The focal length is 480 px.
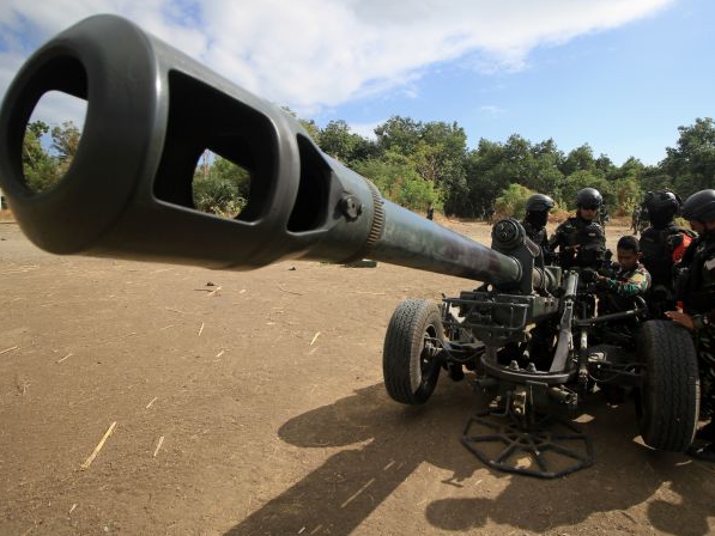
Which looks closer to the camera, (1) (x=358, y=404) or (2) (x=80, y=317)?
(1) (x=358, y=404)

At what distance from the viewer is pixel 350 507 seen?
2.98 metres

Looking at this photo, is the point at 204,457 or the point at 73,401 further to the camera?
the point at 73,401

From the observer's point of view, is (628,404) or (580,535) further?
(628,404)

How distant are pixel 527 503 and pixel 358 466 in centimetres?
116

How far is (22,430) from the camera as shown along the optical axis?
3987 mm

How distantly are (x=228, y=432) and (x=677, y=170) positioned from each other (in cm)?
5918

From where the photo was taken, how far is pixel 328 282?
401 inches

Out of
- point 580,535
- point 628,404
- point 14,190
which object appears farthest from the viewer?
point 628,404

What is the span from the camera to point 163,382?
16.2 feet

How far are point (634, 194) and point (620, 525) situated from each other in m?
41.7

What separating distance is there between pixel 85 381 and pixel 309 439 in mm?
2571

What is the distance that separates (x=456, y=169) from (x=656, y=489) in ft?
139

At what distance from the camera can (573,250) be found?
17.4ft

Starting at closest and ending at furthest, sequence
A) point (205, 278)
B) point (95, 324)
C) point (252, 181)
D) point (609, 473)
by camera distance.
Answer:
point (252, 181), point (609, 473), point (95, 324), point (205, 278)

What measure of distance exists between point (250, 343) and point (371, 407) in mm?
2293

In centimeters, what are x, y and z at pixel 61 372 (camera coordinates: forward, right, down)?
(513, -303, 108)

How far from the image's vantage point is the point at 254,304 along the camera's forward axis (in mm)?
8091

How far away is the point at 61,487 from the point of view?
323 cm

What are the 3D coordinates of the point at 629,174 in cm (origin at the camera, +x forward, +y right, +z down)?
(4634, 2669, -922)

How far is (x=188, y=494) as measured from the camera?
314 cm

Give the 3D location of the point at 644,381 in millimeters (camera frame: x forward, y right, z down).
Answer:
(3373, 2069, 814)

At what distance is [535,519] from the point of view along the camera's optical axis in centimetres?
284
